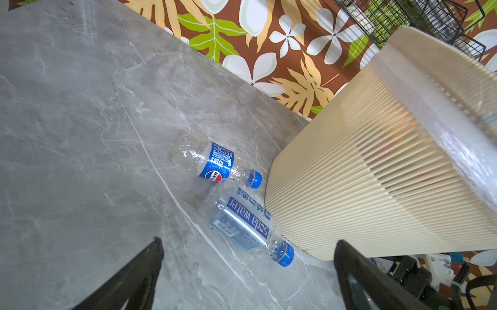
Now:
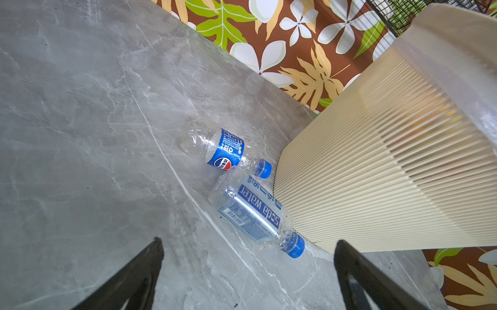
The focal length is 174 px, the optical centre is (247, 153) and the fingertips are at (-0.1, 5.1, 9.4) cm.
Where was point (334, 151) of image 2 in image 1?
[318, 163]
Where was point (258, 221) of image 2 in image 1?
[247, 232]
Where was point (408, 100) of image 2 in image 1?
[383, 115]
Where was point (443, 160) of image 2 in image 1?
[414, 173]
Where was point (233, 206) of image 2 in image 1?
[223, 218]
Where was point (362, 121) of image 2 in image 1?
[342, 134]
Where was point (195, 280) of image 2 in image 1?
[186, 292]
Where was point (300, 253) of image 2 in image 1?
[290, 261]
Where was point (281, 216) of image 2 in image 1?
[270, 226]
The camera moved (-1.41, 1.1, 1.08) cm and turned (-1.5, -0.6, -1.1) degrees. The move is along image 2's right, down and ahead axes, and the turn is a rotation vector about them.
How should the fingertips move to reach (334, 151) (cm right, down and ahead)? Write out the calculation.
In image 1: (318, 163)
Lens distortion: small
With the camera's turn undone = (318, 163) rotated by (1.5, 0.6, 1.1) degrees = (320, 160)
Shift in x = 320 - 334 = -14 px
Pixels from centre = 320 - 247 = 73 px
Depth = (focal length · move right - pixels from centre · move ahead) / shift = (174 · (-1.41) - 73 · 1.08) / (-14) = (-245.34 - 78.84) / (-14) = -324.18 / (-14) = 23.2 cm
Right of the camera = (x - centre x) · depth / focal length = (334 - 247) · 23.2 / 174 = 11.6 cm
Down from the camera = (y - centre y) · depth / focal length = (151 - 153) · 23.2 / 174 = -0.3 cm
From the fingertips = (right, down, depth) - fingertips = (11.6, -0.3, 23.2) - (-0.1, 5.1, 9.4) = (11.7, -5.4, 13.8) cm
Would the fingertips close on that exact spot? no
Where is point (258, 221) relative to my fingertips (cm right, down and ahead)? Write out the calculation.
In image 1: (247, 232)
Lens distortion: small
With the camera's turn undone = (247, 232) rotated by (1.5, 0.6, 1.1) degrees = (247, 227)
Shift in x = 247 - 258 = -11 px
Pixels from centre = 247 - 247 = 0 px
Depth = (focal length · move right - pixels from centre · move ahead) / shift = (174 · (-1.41) - 0 · 1.08) / (-11) = (-245.34 - 0) / (-11) = -245.34 / (-11) = 22.3 cm
Right of the camera ≈ 1.5 cm
Down from the camera ≈ 8.3 cm
From the fingertips = (right, down, depth) - fingertips = (1.5, 8.3, 22.3) - (-0.1, 5.1, 9.4) = (1.6, 3.2, 12.9) cm
Would the fingertips close on that exact spot? no
